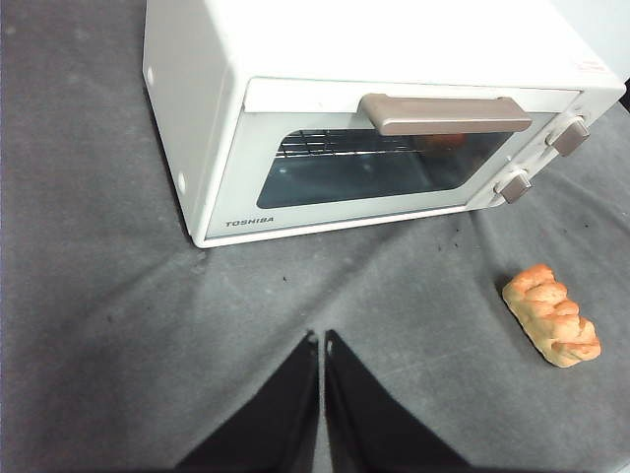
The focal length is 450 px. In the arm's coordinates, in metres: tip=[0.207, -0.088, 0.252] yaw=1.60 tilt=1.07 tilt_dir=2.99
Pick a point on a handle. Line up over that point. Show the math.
Handle: at (445, 112)
Spot straight below the gripper: below the image
Offset right in the image ≈ 0.094 m
Offset up in the image ≈ 0.188 m
Image right, in the arm's axes = (cos(yaw), sin(yaw)) = (cos(1.60), sin(1.60)) = (-0.029, 1.000)
Image up, in the arm's axes = (-sin(yaw), cos(yaw)) = (-1.000, -0.029)
Move = offset right × image right + offset up × image up = 0.094 × (-0.029, 1.000) + 0.188 × (-1.000, -0.029) = (-0.191, 0.089) m
Goal = tip + move = (0.207, -0.088) + (-0.191, 0.089) = (0.016, 0.001) m
Length of the move = √((-0.191)² + 0.089²) = 0.211 m
Lined up already (within 0.02 m)? 0.211 ≥ 0.02, so no
